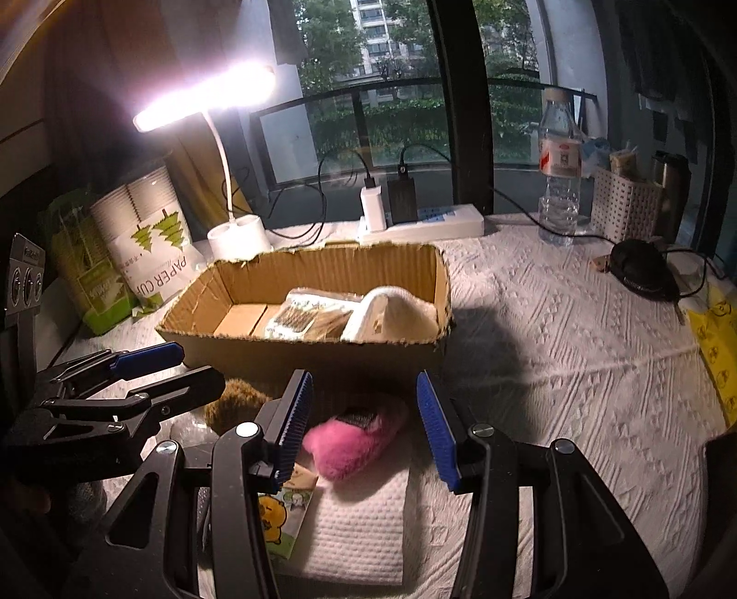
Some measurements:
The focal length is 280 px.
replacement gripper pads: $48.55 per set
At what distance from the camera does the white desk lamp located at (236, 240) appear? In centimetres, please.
39.6 centimeters

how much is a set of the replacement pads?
$48.55

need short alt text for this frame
A robot gripper reaches over a cluttered table by a window, with a lit lamp and an open box.

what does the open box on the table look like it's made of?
It looks like brown corrugated cardboard.

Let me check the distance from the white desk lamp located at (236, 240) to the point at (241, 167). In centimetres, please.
22.5 centimeters

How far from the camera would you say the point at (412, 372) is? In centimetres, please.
18.4 centimeters

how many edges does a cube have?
12 edges

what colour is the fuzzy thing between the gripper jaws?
bright pink

